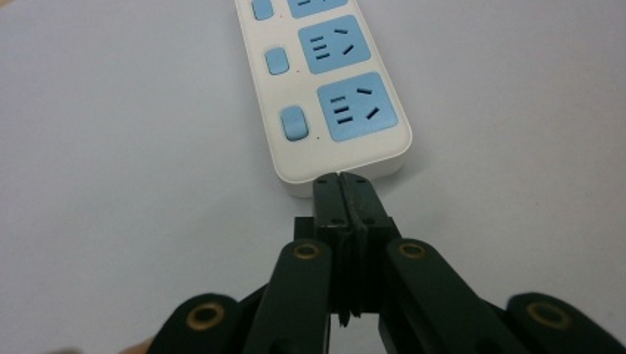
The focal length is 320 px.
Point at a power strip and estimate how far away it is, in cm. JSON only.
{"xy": [325, 89], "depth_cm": 17.0}
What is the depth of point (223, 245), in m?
0.18
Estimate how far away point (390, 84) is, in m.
0.17
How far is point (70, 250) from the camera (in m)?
0.19
